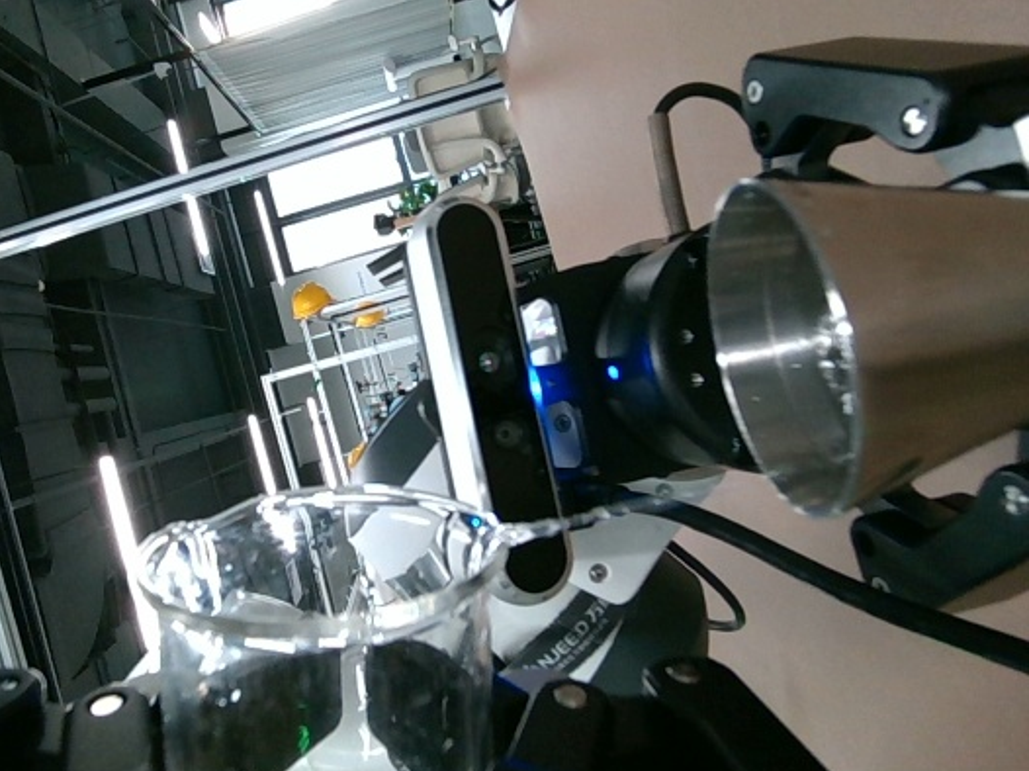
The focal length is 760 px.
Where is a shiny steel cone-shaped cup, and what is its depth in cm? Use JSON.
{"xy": [869, 304], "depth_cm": 11.1}
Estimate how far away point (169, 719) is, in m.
0.101
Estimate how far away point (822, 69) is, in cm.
15.4
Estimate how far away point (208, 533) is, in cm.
12.5
